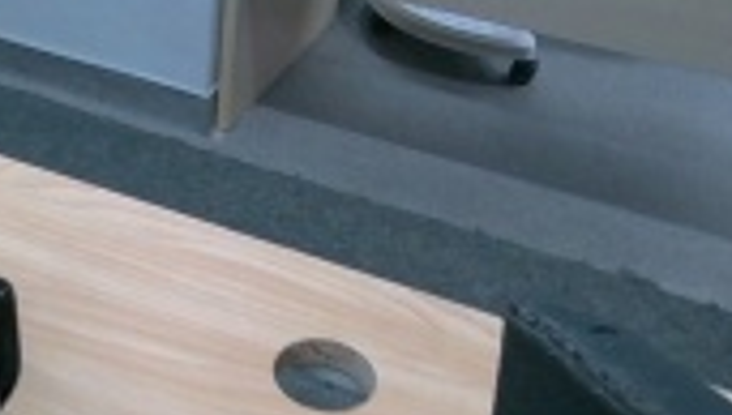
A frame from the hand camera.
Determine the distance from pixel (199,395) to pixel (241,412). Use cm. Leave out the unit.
2.2

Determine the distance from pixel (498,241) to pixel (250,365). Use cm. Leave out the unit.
116.8

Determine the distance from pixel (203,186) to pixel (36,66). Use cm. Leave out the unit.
47.1

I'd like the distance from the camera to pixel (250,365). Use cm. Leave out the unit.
44.8

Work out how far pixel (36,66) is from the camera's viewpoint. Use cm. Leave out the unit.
176.4

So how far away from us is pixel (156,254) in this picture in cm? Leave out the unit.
50.5

